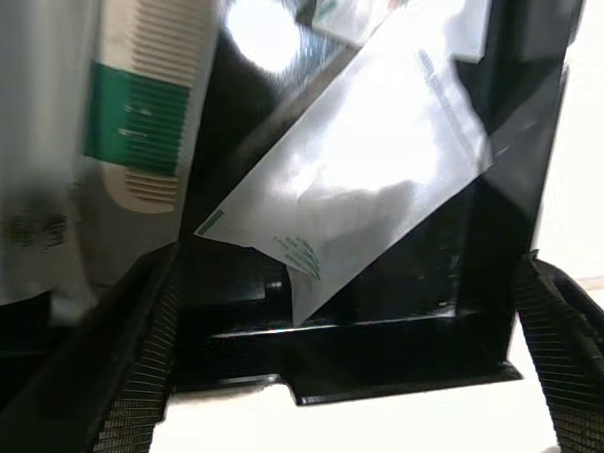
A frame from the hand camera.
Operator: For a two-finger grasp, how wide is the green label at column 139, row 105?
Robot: 2.9 cm.
